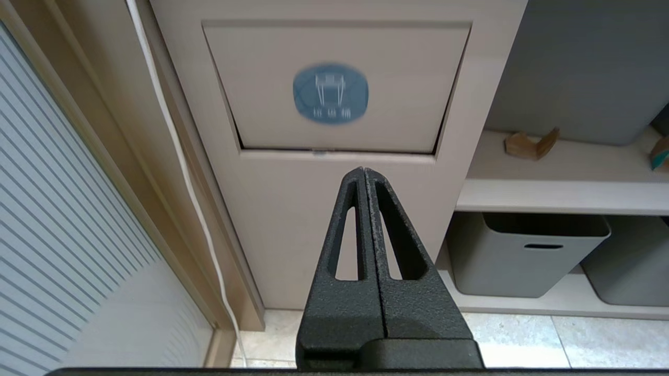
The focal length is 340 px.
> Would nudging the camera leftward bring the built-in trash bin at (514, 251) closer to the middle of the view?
no
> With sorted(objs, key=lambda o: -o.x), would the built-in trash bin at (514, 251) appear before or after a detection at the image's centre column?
before
